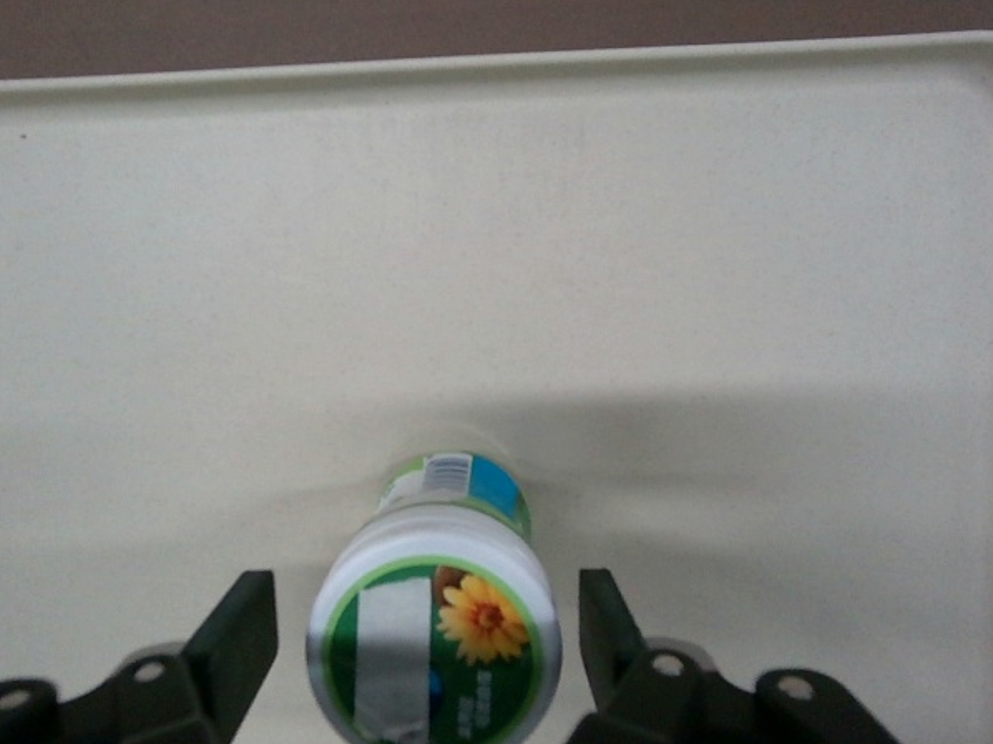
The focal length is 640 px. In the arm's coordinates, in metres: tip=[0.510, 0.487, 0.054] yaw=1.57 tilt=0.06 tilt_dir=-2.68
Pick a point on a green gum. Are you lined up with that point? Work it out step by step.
Green gum: pixel (432, 638)
Where the gripper would land: (429, 584)
Offset right in the image ≈ 0.003 m
Offset up in the image ≈ -0.002 m
Image right, in the arm's axes = (cos(yaw), sin(yaw)) = (cos(1.57), sin(1.57)) = (0.001, 1.000)
Image up, in the arm's axes = (-sin(yaw), cos(yaw)) = (-1.000, 0.001)
Move = offset right * image right + offset up * image up = 0.003 * (0.001, 1.000) + (-0.002) * (-1.000, 0.001) = (0.002, 0.003) m
Target = tip + move = (0.510, 0.487) + (0.002, 0.003) = (0.512, 0.490) m
Distance to move = sqrt(0.002^2 + 0.003^2) = 0.004 m
Lined up (within 0.02 m)? 0.004 < 0.02, so yes
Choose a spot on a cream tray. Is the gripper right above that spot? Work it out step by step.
Cream tray: pixel (429, 264)
Where the gripper would land: (429, 584)
Offset right in the image ≈ -0.003 m
Offset up in the image ≈ 0.082 m
Image right, in the arm's axes = (cos(yaw), sin(yaw)) = (cos(1.57), sin(1.57)) = (0.001, 1.000)
Image up, in the arm's axes = (-sin(yaw), cos(yaw)) = (-1.000, 0.001)
Move = offset right * image right + offset up * image up = -0.003 * (0.001, 1.000) + 0.082 * (-1.000, 0.001) = (-0.082, -0.003) m
Target = tip + move = (0.510, 0.487) + (-0.082, -0.003) = (0.428, 0.484) m
Distance to move = sqrt((-0.082)^2 + (-0.003)^2) = 0.082 m
Lined up (within 0.02 m)? 0.082 >= 0.02, so no
